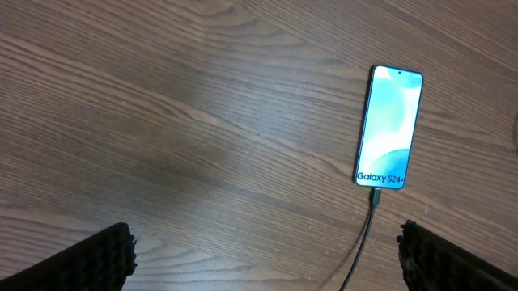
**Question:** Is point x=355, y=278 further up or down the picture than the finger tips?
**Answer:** down

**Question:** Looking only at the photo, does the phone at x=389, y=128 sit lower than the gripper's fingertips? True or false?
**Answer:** false

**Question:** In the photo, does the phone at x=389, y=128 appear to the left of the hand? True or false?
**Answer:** false

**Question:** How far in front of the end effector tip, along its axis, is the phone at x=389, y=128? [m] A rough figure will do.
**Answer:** ~0.25 meters

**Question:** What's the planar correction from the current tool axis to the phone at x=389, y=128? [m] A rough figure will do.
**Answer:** right by 0.17 meters; down by 0.06 meters

